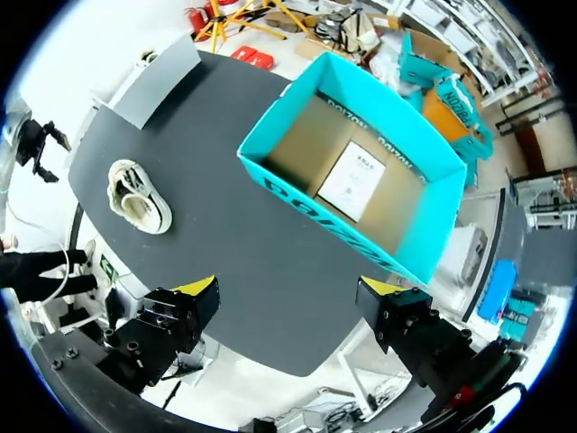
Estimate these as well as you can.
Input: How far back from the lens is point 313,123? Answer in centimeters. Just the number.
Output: 41.6
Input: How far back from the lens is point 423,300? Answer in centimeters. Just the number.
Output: 6.2
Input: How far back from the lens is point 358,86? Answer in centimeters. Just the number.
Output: 31.6
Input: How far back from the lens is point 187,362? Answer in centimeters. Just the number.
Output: 75.6
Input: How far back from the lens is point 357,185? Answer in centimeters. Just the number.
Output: 42.0
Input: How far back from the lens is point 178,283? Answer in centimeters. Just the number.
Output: 38.8
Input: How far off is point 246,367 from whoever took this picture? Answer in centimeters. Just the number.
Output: 110.4
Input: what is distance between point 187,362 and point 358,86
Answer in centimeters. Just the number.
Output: 145.3
